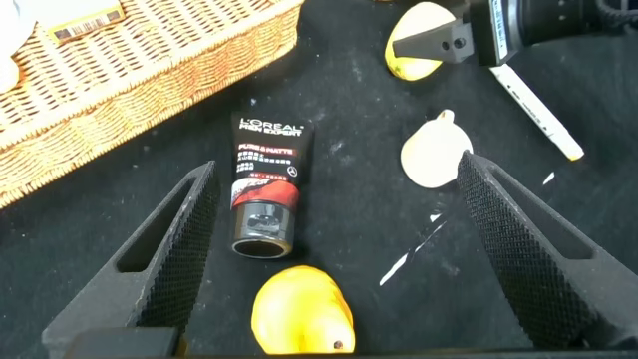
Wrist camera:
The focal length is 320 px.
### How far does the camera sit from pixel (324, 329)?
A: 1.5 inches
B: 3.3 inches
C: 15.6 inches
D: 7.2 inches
D

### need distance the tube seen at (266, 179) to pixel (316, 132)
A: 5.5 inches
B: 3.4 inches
B

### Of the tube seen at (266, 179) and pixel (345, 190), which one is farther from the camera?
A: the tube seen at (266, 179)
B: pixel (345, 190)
B

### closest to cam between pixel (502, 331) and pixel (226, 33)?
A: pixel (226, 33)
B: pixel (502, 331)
A

